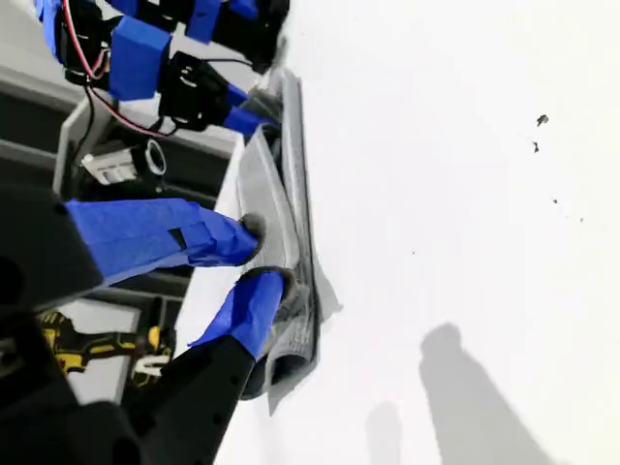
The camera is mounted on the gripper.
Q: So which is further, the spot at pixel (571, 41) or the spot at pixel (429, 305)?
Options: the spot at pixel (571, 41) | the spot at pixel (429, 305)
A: the spot at pixel (429, 305)
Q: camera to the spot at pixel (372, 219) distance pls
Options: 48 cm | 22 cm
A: 22 cm
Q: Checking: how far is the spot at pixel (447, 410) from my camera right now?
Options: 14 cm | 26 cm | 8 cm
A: 14 cm
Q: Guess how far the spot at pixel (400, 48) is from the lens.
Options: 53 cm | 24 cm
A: 24 cm
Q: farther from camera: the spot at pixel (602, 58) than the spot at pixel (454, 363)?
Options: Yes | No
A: No
